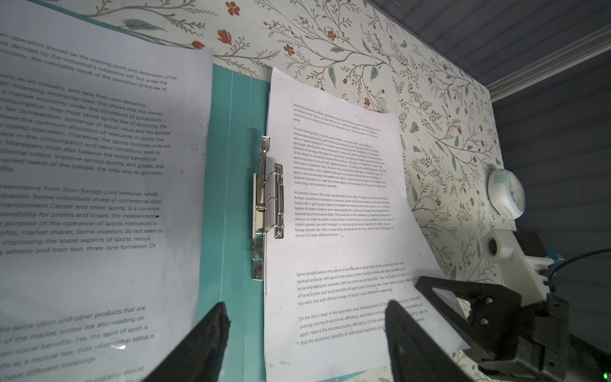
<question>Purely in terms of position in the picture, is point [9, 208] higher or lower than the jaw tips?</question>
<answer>Higher.</answer>
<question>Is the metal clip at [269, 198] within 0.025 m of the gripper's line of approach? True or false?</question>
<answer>False.</answer>
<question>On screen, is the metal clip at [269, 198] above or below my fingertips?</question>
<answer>Above.</answer>
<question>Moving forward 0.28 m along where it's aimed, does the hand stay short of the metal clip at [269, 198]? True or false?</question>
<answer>False.</answer>
